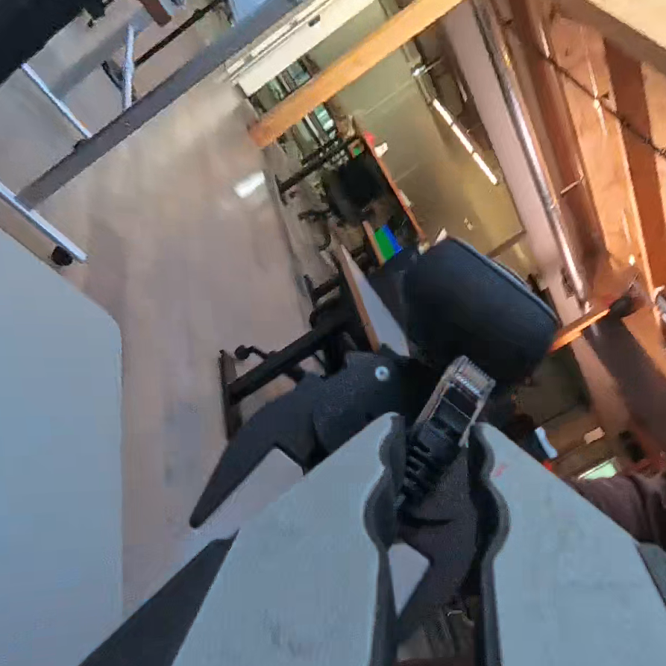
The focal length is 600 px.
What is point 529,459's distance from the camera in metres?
0.107

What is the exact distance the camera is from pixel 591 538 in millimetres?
84

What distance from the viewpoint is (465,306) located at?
165mm

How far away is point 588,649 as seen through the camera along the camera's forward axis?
0.064 m

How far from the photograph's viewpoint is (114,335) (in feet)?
2.220

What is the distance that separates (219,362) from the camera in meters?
2.865
